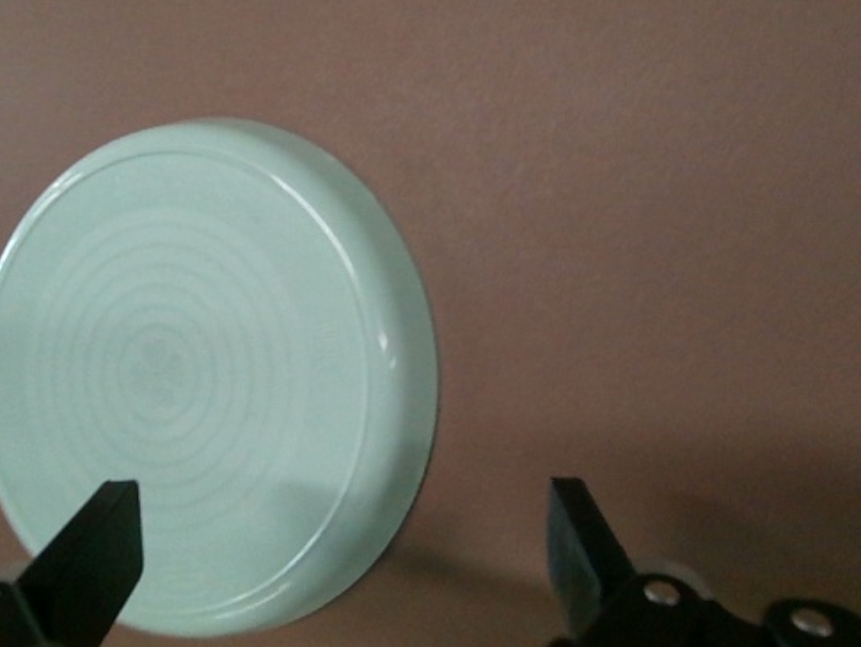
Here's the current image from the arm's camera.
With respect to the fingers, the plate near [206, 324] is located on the left.
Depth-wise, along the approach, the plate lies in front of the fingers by 0.062 m.
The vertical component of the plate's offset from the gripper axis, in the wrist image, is 0.027 m up.
